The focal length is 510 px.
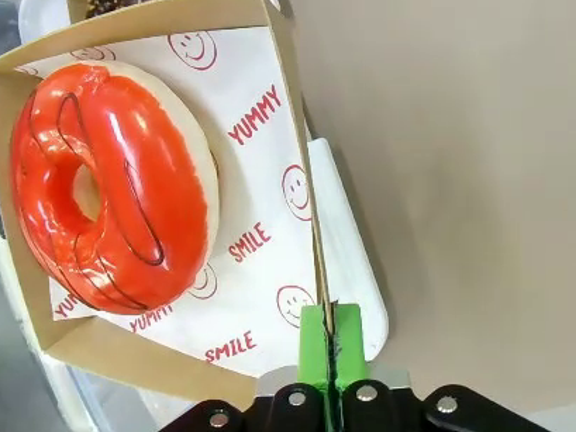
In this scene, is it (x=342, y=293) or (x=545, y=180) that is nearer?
(x=545, y=180)

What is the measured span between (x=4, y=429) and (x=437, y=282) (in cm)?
352.0

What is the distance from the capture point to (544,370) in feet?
1.132

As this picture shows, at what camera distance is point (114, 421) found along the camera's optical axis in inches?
12.56

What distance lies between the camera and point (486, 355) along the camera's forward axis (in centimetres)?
36.4

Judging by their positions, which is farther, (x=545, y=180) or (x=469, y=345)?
(x=469, y=345)

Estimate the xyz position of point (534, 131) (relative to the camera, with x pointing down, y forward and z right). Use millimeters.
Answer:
(-55, 312, 166)

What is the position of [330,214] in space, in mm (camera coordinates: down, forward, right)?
(-1, 371, 31)

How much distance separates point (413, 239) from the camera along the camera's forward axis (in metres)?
0.370

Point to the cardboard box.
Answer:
(138, 14)

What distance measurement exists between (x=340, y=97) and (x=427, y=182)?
90mm

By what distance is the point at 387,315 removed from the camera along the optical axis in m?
0.373

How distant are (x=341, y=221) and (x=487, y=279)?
0.381 feet

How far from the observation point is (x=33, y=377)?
8.053 feet

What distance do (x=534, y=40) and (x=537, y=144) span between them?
71 mm

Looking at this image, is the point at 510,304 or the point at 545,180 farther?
the point at 510,304

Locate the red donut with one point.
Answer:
(116, 190)

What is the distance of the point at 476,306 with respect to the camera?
0.359m

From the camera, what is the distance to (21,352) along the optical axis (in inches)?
96.43
